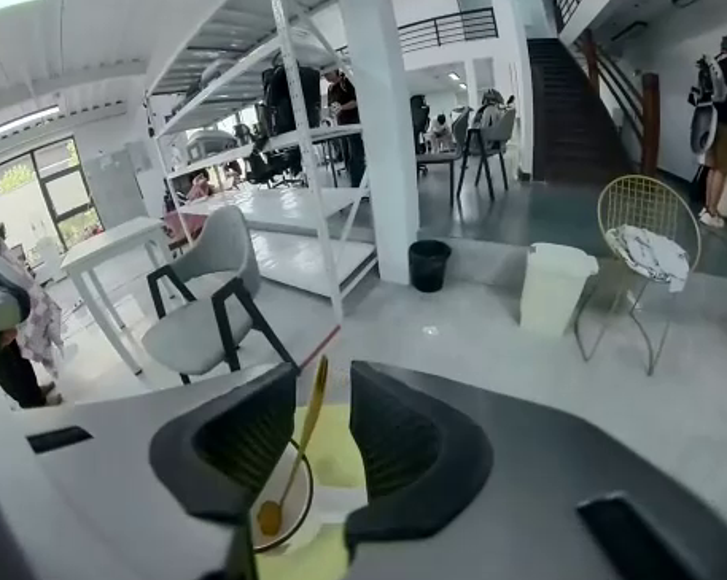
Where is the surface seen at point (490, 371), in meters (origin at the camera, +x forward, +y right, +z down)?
(1.083, 0.593, 0.389)

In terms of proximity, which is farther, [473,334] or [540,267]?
[473,334]

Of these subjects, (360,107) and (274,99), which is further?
(360,107)

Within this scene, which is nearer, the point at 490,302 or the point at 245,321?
the point at 245,321

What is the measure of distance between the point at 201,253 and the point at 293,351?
70.2 cm

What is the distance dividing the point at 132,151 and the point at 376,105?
16.712ft

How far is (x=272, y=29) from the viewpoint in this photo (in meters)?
0.979

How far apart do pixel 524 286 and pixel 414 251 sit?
0.680m

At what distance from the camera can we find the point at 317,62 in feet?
3.247

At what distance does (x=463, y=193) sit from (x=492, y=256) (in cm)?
115.5

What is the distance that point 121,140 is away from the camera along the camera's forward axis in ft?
8.559

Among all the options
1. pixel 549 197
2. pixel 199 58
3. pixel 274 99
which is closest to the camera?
pixel 274 99

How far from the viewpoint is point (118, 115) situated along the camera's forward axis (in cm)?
234.6

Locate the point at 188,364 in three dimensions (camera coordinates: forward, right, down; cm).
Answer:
(65.0, -54.6, 26.3)

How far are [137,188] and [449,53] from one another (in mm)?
7739

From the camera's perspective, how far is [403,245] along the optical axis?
1492mm

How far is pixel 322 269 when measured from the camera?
1.670 m

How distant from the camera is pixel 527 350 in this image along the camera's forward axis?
1.121 metres

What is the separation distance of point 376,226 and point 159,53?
3633 millimetres

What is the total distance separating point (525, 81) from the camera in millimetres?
1754

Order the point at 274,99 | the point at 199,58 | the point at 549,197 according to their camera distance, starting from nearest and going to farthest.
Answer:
1. the point at 274,99
2. the point at 199,58
3. the point at 549,197

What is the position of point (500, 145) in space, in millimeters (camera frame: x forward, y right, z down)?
(1828, 1299, -1252)

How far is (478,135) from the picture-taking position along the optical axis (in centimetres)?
173.1
